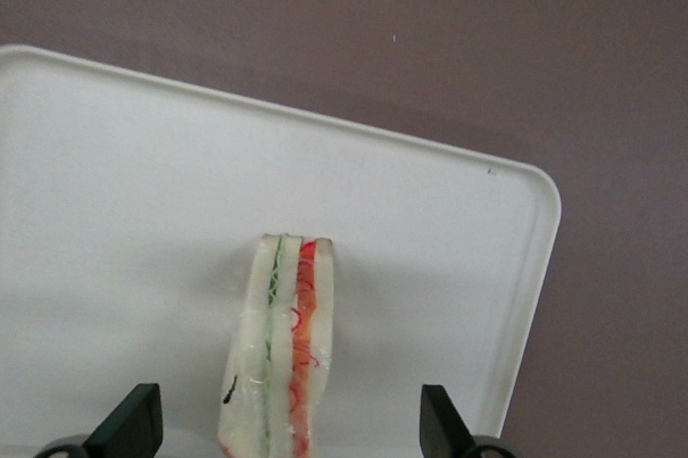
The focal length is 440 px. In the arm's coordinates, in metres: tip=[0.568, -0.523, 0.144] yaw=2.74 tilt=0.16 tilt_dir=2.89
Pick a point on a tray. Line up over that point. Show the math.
Tray: at (97, 199)
Going straight down, the gripper lands at: (281, 327)
Gap right in the picture ≈ -0.108 m
Gap up in the picture ≈ 0.069 m
Picture right, in the arm's axes = (cos(yaw), sin(yaw)) = (cos(2.74), sin(2.74)) = (-0.920, 0.391)
Picture up, in the arm's axes = (-sin(yaw), cos(yaw)) = (-0.391, -0.920)
Move = gap right * picture right + gap up * picture up = -0.108 * (-0.920, 0.391) + 0.069 * (-0.391, -0.920) = (0.072, -0.106) m
New position = tip + move = (0.568, -0.523) + (0.072, -0.106) = (0.640, -0.629) m
Length of the move = sqrt(0.072^2 + (-0.106)^2) = 0.128 m
Lined up to begin with (within 0.02 m)? 0.128 >= 0.02, so no
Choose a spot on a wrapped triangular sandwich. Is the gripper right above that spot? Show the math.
Wrapped triangular sandwich: at (279, 364)
Going straight down, the gripper lands at: (281, 327)
Gap right in the picture ≈ -0.002 m
Gap up in the picture ≈ -0.017 m
Picture right, in the arm's axes = (cos(yaw), sin(yaw)) = (cos(2.74), sin(2.74)) = (-0.920, 0.391)
Picture up, in the arm's axes = (-sin(yaw), cos(yaw)) = (-0.391, -0.920)
Move = gap right * picture right + gap up * picture up = -0.002 * (-0.920, 0.391) + (-0.017) * (-0.391, -0.920) = (0.008, 0.015) m
New position = tip + move = (0.568, -0.523) + (0.008, 0.015) = (0.576, -0.508) m
Length of the move = sqrt(0.008^2 + 0.015^2) = 0.017 m
Lined up (within 0.02 m)? 0.017 < 0.02, so yes
